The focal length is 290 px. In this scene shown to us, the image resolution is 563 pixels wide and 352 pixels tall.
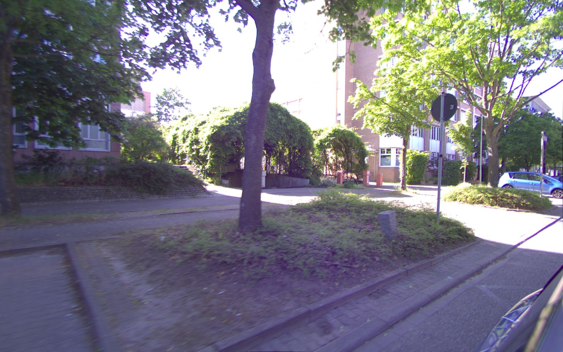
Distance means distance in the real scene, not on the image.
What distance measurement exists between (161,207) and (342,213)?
5455 millimetres

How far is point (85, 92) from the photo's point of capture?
10111mm

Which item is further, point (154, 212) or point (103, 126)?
point (103, 126)

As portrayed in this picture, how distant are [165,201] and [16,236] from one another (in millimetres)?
5041

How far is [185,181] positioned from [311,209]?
7.15m

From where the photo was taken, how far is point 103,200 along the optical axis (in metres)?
10.0

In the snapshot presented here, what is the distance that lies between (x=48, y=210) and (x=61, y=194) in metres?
1.83

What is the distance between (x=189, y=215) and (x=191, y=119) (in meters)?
17.3

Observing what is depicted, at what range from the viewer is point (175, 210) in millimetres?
8450

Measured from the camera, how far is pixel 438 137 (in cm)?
3995

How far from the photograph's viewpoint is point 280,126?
820 inches

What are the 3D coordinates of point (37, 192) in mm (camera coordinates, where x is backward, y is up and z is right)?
(-9166, -616, -7549)

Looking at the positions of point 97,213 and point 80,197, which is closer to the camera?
point 97,213

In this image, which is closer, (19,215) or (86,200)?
(19,215)

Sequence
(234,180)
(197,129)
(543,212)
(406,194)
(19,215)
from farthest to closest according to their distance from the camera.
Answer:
1. (234,180)
2. (197,129)
3. (406,194)
4. (543,212)
5. (19,215)

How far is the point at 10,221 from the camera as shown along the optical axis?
5.98 m

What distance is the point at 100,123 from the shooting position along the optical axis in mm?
11051

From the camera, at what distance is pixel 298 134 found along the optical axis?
72.1ft

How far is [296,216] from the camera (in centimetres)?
689

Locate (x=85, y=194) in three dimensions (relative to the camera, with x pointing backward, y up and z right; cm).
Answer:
(-988, -73, -654)

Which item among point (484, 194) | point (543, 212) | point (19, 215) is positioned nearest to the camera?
point (19, 215)

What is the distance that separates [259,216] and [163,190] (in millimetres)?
6450

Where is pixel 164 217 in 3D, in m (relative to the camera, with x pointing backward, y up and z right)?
(-7.36, -1.08, -2.85)
